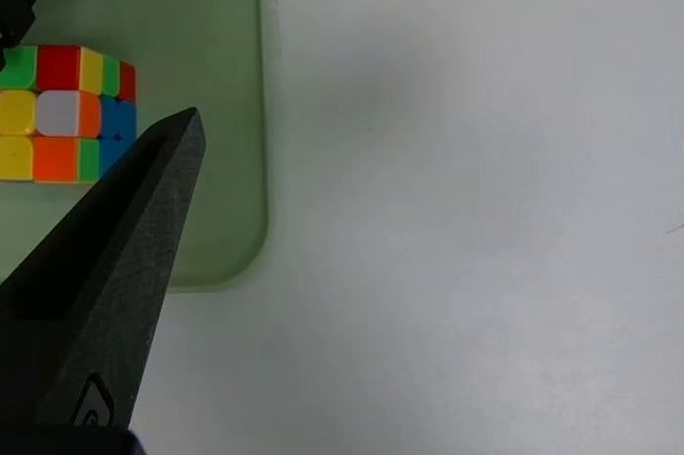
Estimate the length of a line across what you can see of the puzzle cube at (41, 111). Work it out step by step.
Physical size ≈ 5.5 cm
Edges: (39, 182), (44, 46)
Size in pixels = √((44 − 39)² + (182 − 46)²) = 136 px
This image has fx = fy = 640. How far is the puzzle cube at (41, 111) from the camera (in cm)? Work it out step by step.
Depth = focal length × physical size / size in pixels = 640 × 5.5 / 136 = 25.9 cm
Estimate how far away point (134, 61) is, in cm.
31.1
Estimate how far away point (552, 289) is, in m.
0.30
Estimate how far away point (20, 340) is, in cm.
6.7
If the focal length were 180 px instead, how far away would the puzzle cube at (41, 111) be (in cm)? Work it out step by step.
Depth = focal length × physical size / size in pixels = 180 × 5.5 / 136 = 7.3 cm
